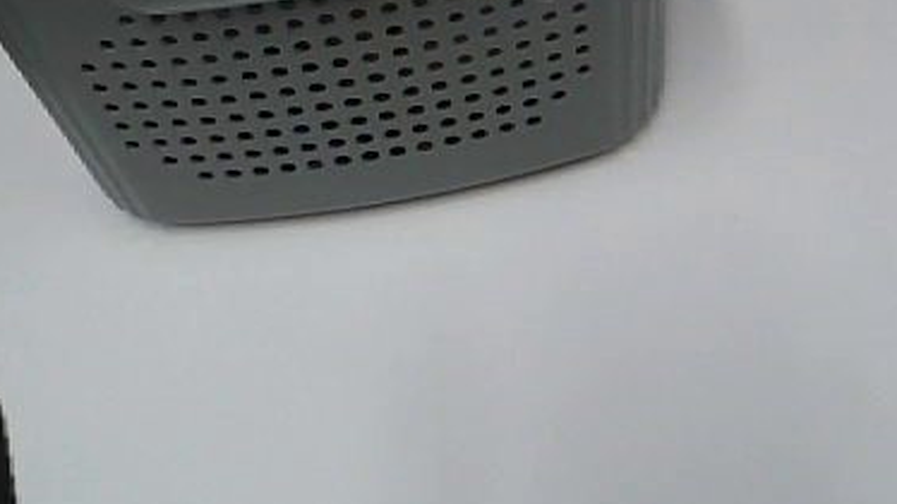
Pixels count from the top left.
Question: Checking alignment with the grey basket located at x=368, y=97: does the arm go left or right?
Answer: left

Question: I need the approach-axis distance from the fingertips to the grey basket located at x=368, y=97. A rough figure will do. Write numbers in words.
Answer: twenty-nine centimetres

